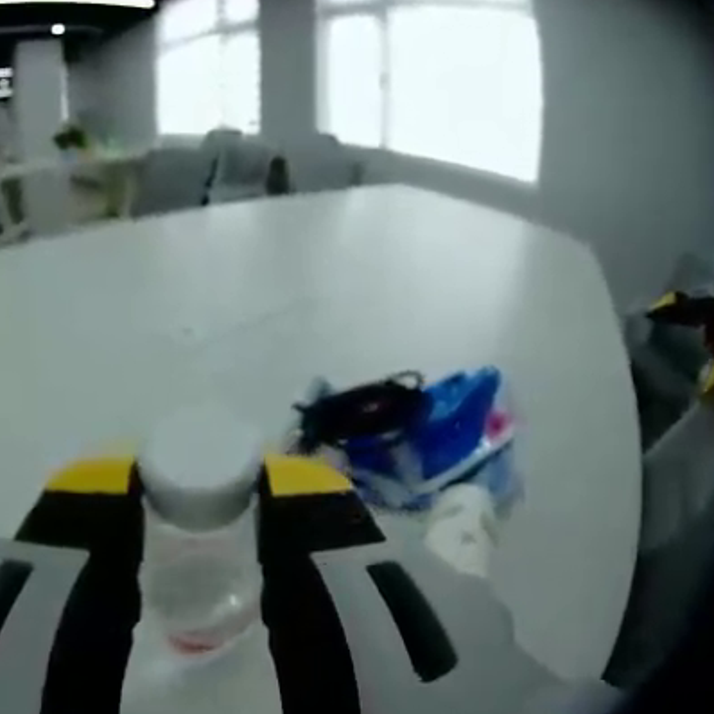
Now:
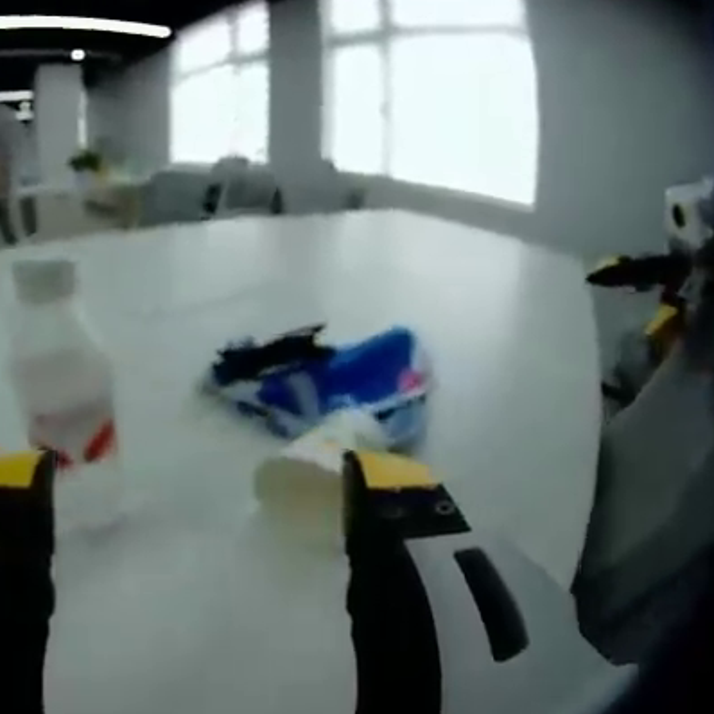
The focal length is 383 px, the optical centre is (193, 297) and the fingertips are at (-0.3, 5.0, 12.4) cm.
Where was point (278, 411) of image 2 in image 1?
[379, 477]
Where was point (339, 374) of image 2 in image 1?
[439, 431]
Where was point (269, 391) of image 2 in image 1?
[368, 457]
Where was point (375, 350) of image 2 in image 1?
[469, 398]
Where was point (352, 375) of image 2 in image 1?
[449, 430]
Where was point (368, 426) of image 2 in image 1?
[485, 500]
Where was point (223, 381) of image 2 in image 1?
[309, 445]
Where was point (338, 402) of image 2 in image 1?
[439, 463]
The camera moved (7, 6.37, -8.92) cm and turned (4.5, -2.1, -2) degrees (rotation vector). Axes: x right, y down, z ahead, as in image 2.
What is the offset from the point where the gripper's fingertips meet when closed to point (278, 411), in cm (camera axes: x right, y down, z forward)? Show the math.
Match in image 1: (379, 477)
Lens distortion: too large to triangulate
Estimated depth ~ 31.2 cm
Right of the camera ~ 7.3 cm
Down from the camera ~ 9.8 cm
Offset = (right, down, depth) - fingertips = (7.3, 9.8, 31.2) - (-0.3, 5.0, 12.4) = (7.6, 4.8, 18.8) cm
If I closed now, would that point be between the fingertips? no
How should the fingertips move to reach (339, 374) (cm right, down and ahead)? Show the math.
Match in image 1: (439, 431)
Lens distortion: too large to triangulate
Estimated depth ~ 31.9 cm
Right of the camera ~ 13.0 cm
Down from the camera ~ 6.8 cm
Offset = (right, down, depth) - fingertips = (13.0, 6.8, 31.9) - (-0.3, 5.0, 12.4) = (13.3, 1.8, 19.5) cm
If I closed now, would that point be between the fingertips? no
